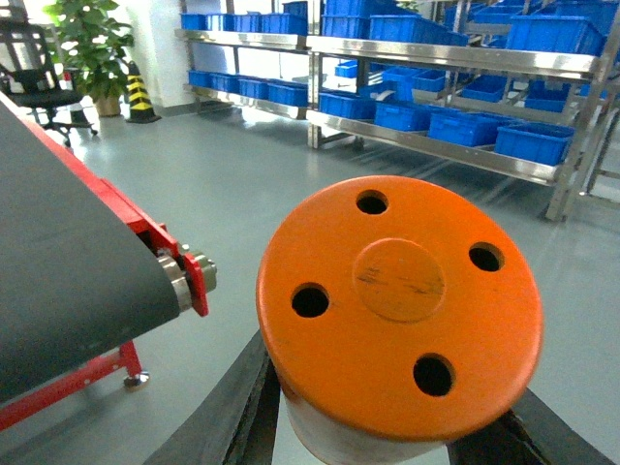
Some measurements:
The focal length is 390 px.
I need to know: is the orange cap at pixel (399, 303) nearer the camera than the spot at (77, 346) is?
Yes
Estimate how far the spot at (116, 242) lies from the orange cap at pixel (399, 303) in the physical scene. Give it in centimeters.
56.0
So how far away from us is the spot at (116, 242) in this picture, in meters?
0.541
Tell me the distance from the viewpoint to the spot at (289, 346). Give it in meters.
0.064
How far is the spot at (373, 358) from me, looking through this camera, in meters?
0.062
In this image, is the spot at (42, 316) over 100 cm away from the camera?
No
